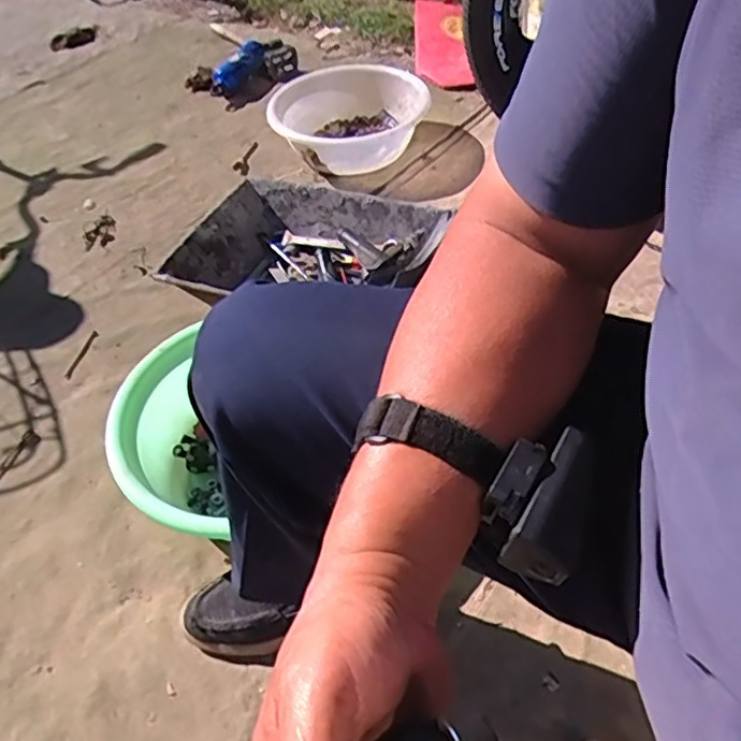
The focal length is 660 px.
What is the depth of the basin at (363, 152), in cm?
145.6
